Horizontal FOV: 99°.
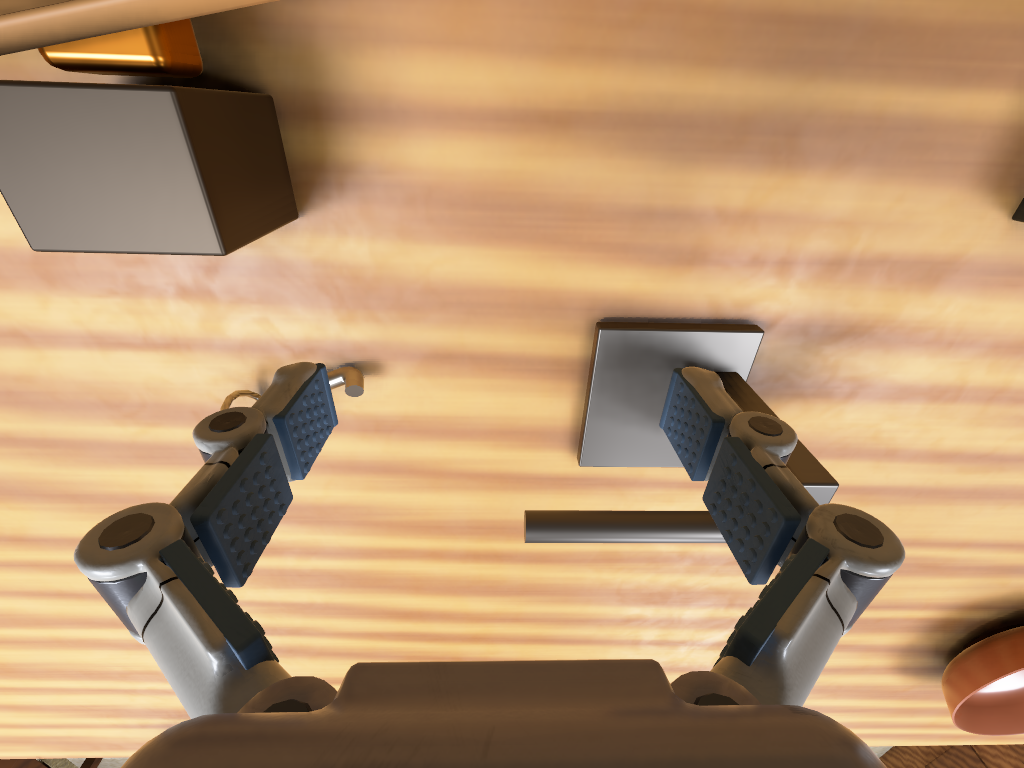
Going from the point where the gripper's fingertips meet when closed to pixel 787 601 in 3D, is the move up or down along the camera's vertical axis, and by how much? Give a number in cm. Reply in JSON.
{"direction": "down", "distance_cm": 3.2}

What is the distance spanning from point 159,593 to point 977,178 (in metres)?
0.40

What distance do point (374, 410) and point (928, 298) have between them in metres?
0.39

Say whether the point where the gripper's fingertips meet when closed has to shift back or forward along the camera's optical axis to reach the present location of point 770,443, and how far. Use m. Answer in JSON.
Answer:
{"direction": "back", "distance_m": 0.037}

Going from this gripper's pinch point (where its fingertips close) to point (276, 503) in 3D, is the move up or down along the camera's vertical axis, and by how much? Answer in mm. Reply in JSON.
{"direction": "down", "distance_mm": 26}

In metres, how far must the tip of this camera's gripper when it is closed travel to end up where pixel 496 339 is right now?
0.16

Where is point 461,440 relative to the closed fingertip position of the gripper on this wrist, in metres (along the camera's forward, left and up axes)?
(0.201, 0.036, -0.041)

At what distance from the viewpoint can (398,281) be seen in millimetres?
273

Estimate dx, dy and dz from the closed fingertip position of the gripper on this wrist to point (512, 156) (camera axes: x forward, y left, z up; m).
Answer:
(0.097, -0.004, 0.127)

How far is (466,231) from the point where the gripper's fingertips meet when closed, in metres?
0.15

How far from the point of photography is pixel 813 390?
0.32 metres

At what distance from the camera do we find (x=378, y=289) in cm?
27.5

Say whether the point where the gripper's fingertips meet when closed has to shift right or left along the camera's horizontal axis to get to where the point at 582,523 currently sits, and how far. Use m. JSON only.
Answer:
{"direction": "right", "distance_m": 0.038}

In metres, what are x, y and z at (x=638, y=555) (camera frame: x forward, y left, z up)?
(0.420, -0.122, -0.166)

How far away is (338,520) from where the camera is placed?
385 millimetres

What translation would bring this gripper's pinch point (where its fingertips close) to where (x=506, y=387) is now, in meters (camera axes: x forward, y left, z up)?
(0.176, 0.001, 0.001)

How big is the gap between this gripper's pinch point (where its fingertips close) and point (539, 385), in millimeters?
177

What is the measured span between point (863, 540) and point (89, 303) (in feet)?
1.29

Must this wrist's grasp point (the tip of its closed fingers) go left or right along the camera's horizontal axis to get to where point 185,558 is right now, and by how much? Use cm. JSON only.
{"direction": "left", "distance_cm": 5.2}

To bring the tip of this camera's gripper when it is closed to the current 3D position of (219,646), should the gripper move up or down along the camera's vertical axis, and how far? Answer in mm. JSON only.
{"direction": "down", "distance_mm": 34}
